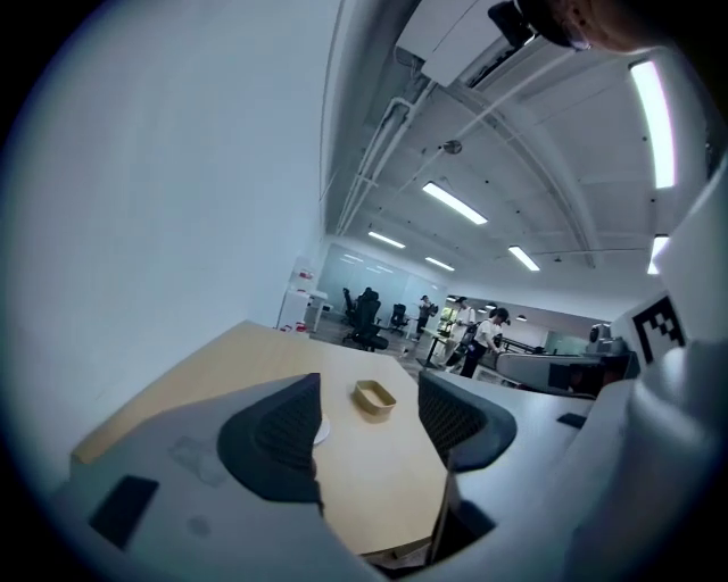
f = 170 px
### Out of the point at x=248, y=299 and the point at x=373, y=189, which one is the farther away?
point at x=373, y=189

### Camera-to-point at x=382, y=272 range (feet)? Number only.
16.2

### I want to know how far the point at x=322, y=200 is from the camera. In feet, please. Number only.
7.2

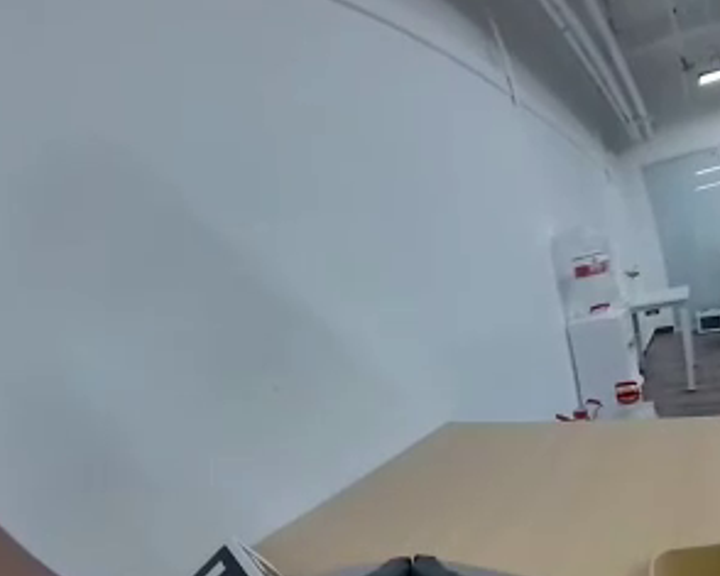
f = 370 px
### Out of the point at x=405, y=111 and the point at x=520, y=204, which one is the farther away?
point at x=520, y=204

### Camera-to-point at x=476, y=393 range (feet)? Number only.
3.5

### I want to know how far the point at x=429, y=101 is from the camera. In feet, please. Number only.
4.2

